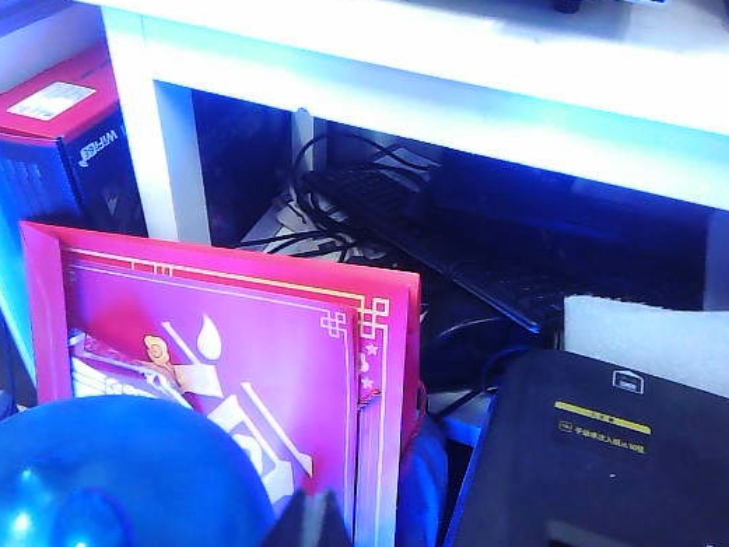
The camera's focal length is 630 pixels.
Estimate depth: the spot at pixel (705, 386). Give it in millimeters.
506 mm
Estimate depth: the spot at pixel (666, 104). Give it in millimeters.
382 mm
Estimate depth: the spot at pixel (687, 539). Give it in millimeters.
398 mm
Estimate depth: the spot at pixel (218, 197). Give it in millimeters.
780 mm
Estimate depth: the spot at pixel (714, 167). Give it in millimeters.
404 mm
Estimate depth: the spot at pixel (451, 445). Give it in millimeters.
659 mm
